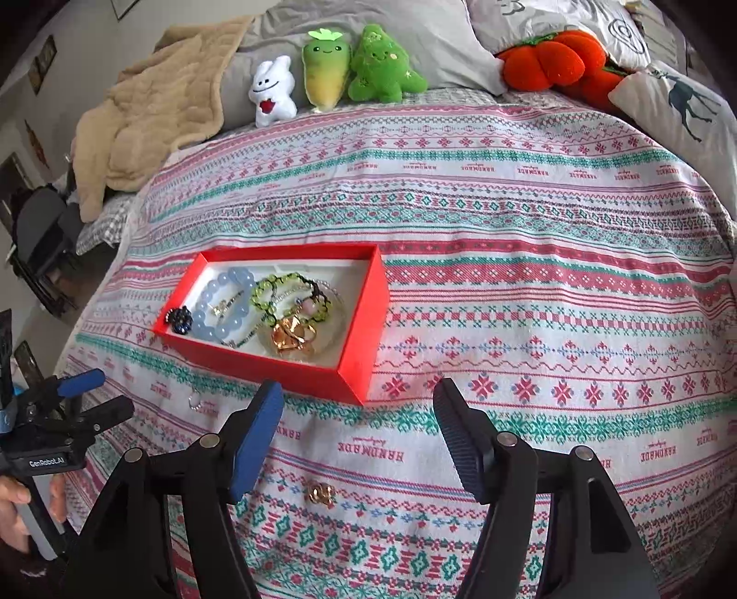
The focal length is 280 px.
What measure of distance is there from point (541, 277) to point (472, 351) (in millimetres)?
87

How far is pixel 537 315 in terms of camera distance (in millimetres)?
176

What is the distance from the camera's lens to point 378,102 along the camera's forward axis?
0.488 metres

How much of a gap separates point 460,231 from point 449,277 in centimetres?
4.8

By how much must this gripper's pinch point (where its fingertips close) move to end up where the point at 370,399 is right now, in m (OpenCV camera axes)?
(0.005, 0.022, 0.053)

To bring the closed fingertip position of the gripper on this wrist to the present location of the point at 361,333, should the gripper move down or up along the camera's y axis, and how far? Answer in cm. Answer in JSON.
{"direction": "up", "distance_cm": 2.3}

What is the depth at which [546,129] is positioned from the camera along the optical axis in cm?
27.1

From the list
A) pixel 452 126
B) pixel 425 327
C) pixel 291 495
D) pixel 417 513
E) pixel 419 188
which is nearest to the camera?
pixel 417 513

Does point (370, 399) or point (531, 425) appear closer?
point (531, 425)

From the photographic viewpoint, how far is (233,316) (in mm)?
204

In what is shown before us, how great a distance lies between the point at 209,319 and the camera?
8.37 inches

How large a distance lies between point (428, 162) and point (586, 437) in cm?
33.0

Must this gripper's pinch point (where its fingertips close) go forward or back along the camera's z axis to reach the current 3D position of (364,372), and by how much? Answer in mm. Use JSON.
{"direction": "forward", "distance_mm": 45}

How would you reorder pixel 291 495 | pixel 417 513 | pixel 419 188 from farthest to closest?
1. pixel 419 188
2. pixel 291 495
3. pixel 417 513

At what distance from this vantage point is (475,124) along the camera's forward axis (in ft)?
1.012

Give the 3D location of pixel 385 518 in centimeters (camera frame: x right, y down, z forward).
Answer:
(1.4, 12.2, 13.4)

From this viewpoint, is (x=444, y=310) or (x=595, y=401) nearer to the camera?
(x=595, y=401)

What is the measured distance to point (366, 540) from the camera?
124 mm

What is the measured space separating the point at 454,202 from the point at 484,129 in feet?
0.509

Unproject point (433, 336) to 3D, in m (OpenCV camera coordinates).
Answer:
(0.052, 0.018, 0.197)

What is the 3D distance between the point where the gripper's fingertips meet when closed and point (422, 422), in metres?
0.054

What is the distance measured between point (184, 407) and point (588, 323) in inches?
13.58

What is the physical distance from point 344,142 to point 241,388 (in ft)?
1.147

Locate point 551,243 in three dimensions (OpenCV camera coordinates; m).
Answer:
(0.169, -0.060, 0.205)

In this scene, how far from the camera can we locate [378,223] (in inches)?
10.26

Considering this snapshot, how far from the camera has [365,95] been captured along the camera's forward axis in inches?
18.90
